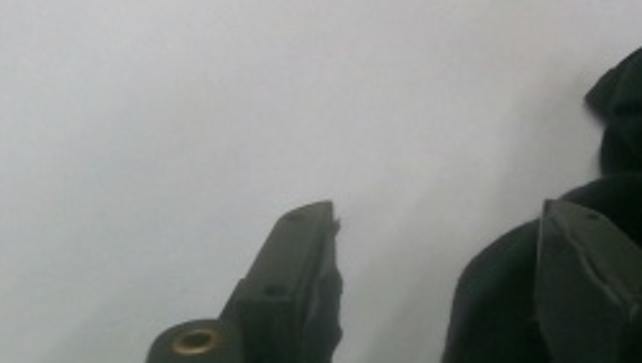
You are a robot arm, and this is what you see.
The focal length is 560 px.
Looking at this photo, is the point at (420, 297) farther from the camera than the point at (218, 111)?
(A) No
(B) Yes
(A)
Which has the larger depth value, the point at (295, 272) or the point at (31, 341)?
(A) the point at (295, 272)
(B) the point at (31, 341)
(B)
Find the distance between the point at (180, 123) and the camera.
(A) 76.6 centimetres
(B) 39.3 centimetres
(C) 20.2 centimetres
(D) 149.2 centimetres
(C)
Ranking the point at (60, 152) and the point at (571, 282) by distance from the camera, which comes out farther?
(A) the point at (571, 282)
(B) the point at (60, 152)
(B)
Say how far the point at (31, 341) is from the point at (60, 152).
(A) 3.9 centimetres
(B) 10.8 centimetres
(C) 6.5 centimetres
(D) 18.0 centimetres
(C)
